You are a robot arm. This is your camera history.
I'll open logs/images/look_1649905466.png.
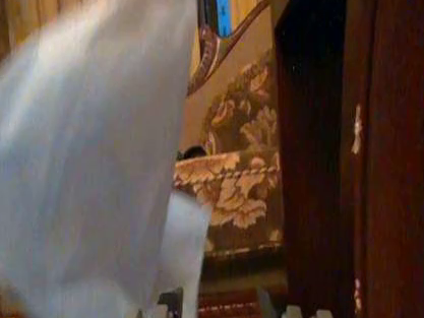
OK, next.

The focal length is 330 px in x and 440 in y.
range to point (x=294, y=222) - 62.2 cm.
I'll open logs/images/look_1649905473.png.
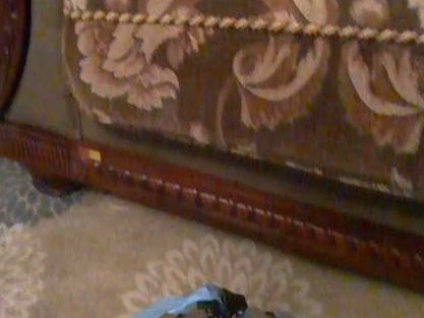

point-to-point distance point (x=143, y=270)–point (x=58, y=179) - 33.5 cm.
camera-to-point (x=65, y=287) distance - 68.2 cm.
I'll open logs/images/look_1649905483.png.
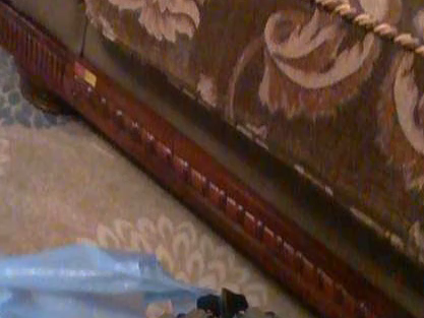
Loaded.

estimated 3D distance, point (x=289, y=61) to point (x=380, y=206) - 17.9 cm.
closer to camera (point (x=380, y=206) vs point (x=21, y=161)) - Point (x=380, y=206).
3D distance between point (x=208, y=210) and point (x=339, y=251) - 23.6 cm.
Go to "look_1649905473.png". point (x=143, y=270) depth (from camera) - 72.7 cm.
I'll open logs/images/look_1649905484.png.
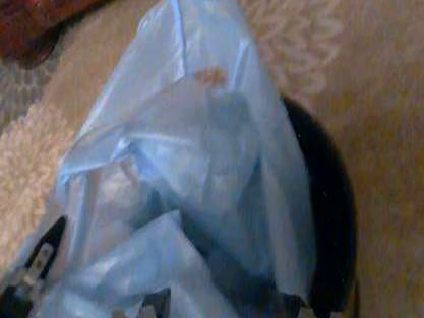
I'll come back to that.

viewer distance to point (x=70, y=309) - 24.2 cm.
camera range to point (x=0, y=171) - 84.4 cm.
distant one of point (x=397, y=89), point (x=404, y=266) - Point (x=397, y=89).
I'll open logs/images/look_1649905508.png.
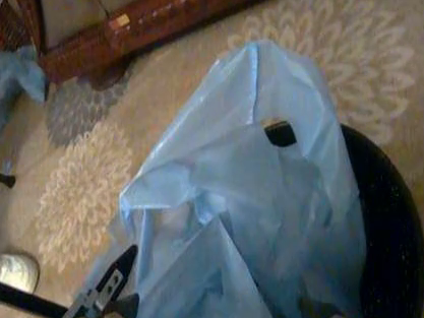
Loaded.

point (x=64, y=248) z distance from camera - 77.8 cm.
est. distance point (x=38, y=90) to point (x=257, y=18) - 78.6 cm.
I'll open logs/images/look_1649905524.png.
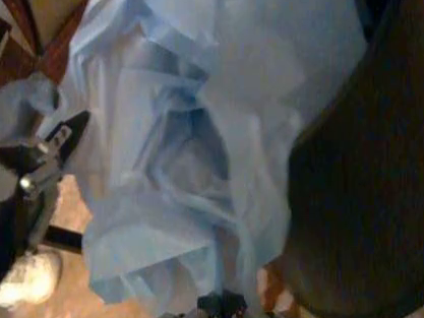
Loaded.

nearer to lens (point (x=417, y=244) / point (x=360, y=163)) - Point (x=360, y=163).
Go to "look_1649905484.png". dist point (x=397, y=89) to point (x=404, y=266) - 21.2 cm.
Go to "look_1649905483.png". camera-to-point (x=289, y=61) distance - 43.6 cm.
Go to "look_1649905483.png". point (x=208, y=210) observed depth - 63.1 cm.
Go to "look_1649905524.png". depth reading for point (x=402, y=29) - 17.9 cm.
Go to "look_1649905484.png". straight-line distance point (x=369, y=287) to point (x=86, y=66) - 73.5 cm.
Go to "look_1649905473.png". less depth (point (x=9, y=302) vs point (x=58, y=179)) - Point (x=9, y=302).
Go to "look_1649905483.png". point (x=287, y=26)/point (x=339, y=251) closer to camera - Point (x=287, y=26).
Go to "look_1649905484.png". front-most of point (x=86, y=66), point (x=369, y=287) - Point (x=369, y=287).
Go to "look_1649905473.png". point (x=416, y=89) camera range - 45.9 cm.
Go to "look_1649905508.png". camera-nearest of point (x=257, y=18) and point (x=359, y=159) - Point (x=359, y=159).
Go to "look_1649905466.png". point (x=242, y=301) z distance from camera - 100.6 cm.
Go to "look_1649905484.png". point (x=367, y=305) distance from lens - 44.9 cm.
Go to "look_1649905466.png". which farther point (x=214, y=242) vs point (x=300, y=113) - Point (x=214, y=242).
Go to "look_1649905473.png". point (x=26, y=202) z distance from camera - 85.2 cm.
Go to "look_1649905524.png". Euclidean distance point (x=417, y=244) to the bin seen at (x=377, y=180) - 8.7 cm.
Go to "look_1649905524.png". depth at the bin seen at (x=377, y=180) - 21.8 cm.
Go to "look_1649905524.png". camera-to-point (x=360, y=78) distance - 18.2 cm.
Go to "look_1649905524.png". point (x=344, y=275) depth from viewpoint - 27.6 cm.
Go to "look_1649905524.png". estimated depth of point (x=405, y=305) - 30.7 cm.
